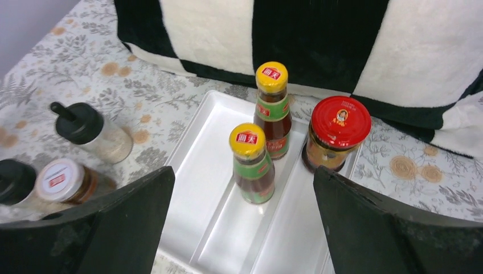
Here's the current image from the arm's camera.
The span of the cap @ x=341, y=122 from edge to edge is 6.6 centimeters.
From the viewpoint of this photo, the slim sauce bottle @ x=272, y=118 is 29.3 centimeters away.
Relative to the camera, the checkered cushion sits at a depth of 29.5 centimeters.
